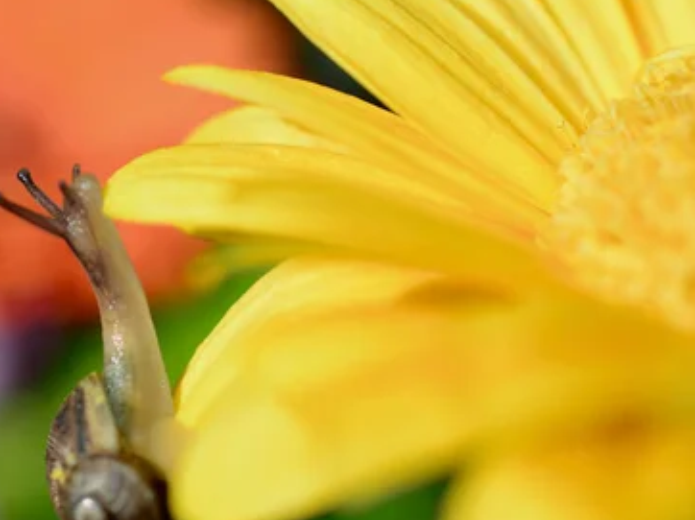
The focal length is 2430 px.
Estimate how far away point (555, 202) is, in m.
0.140
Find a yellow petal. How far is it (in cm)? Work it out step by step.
Location: (310, 208)
Endpoints: (121, 169), (540, 261)
Apparent span = sqrt((540 - 121)^2 + (261 - 169)^2) = 429 px
Actual span ≈ 2.0 cm
Depth = focal length * actual span / apparent span = 2430 * 2.0 / 429 = 11.3 cm
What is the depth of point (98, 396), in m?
0.132
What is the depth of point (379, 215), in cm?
10.9
